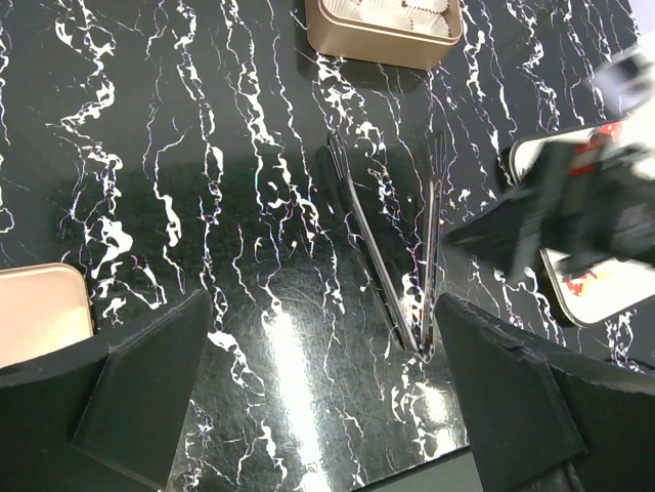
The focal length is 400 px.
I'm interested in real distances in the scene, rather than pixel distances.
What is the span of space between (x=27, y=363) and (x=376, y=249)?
0.384 meters

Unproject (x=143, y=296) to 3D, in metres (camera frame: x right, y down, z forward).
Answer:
(-0.175, 0.044, 0.376)

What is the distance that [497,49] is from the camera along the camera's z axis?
58.3 centimetres

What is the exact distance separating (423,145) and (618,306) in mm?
350

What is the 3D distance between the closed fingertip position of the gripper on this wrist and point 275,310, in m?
0.271

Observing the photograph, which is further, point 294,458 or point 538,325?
point 538,325

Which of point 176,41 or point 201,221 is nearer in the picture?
point 201,221

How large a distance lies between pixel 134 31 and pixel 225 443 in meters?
0.433

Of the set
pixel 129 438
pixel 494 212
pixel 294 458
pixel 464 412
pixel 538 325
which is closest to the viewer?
pixel 129 438

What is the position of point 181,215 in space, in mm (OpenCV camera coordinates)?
(-148, -34, 401)

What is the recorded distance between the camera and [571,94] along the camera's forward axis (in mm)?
613

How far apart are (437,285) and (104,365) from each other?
0.432 metres

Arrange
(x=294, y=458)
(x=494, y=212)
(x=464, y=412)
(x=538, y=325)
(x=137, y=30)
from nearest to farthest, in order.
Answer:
1. (x=464, y=412)
2. (x=494, y=212)
3. (x=294, y=458)
4. (x=137, y=30)
5. (x=538, y=325)

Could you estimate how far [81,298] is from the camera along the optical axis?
354mm

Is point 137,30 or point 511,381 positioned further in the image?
point 137,30

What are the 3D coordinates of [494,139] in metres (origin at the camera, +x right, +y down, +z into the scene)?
(0.228, -0.151, 0.546)

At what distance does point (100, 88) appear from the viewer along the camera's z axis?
401mm

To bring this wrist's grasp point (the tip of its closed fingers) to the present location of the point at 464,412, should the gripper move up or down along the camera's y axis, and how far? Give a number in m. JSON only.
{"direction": "down", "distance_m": 0.031}

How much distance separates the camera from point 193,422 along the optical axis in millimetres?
368

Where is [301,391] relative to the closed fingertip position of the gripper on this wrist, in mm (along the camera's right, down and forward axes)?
(-26, 123, 254)

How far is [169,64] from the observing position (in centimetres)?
42.8

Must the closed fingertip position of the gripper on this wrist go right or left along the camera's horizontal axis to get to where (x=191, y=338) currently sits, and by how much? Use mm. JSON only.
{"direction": "left", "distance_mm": 43}

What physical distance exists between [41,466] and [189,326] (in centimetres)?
6.3

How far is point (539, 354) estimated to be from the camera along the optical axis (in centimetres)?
8.6

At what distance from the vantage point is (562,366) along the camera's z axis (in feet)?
0.255

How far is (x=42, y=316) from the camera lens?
34.1 cm

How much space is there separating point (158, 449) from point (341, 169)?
1.291 feet
